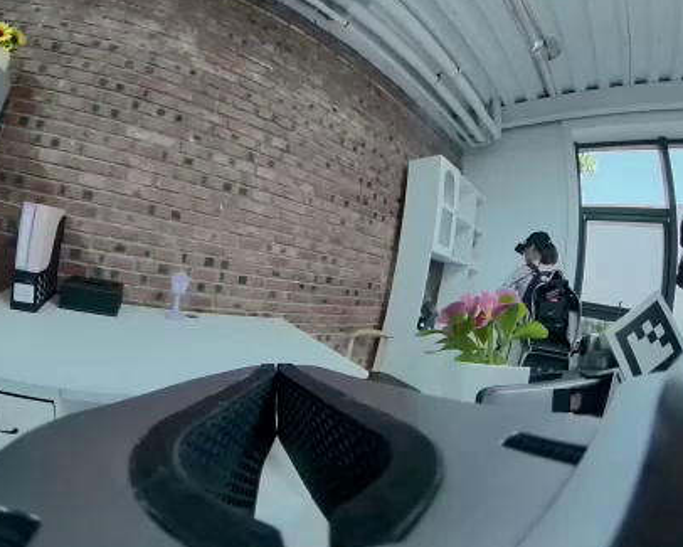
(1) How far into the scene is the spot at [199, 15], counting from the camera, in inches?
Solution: ~28.1 in
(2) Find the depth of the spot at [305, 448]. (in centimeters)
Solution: ~9.3 cm
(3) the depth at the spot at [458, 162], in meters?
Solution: ~2.583 m
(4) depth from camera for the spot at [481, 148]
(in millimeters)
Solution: ~2423 mm
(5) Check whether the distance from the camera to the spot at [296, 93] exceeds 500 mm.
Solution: yes
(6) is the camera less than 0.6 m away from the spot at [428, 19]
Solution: no
